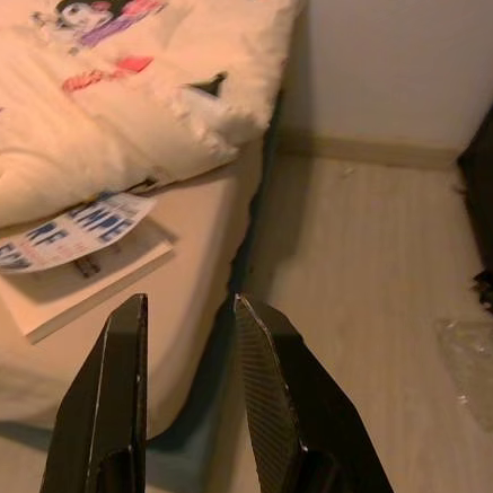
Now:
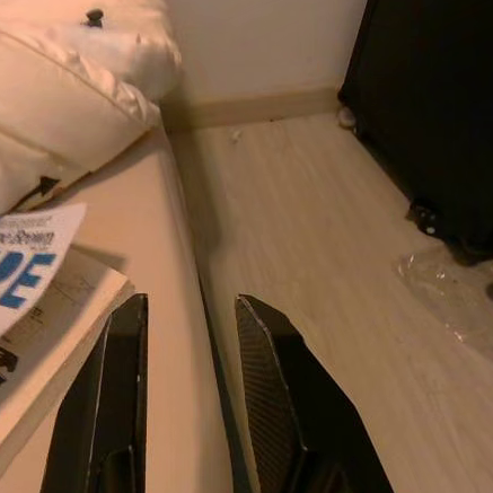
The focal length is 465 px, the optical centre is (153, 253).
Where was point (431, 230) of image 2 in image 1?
[487, 305]
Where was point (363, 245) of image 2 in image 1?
[417, 297]
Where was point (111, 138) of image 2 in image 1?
[195, 164]
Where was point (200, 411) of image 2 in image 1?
[178, 327]
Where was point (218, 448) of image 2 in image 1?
[180, 348]
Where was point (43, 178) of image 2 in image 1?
[147, 178]
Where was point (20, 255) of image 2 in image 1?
[119, 217]
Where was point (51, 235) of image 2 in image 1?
[136, 212]
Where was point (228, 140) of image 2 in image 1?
[339, 174]
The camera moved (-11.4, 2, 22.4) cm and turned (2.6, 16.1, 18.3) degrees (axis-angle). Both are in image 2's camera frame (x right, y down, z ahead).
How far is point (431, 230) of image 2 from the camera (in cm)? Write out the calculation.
In image 1: (487, 305)
Lens distortion: small
Without the rotation = (487, 305) rotated by (-2.6, -16.1, -18.3) degrees = (323, 244)
Parallax in x = 323 − 431 = -108 px
Pixels from centre = 323 − 153 = 170 px
Depth = (focal length × move right − pixels from centre × move ahead) / parallax = (465 × (-11.4) − 170 × 22.4) / (-108) = (-5301 − 3808) / (-108) = -9109 / (-108) = 84.3 cm
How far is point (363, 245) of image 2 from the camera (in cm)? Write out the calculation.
In image 1: (417, 297)
Lens distortion: small
Without the rotation = (417, 297) rotated by (-2.6, -16.1, -18.3) degrees = (270, 255)
Parallax in x = 270 − 363 = -93 px
Pixels from centre = 270 − 153 = 117 px
Depth = (focal length × move right − pixels from centre × move ahead) / parallax = (465 × (-11.4) − 117 × 22.4) / (-93) = (-5301 − 2620.8) / (-93) = -7921.8 / (-93) = 85.2 cm
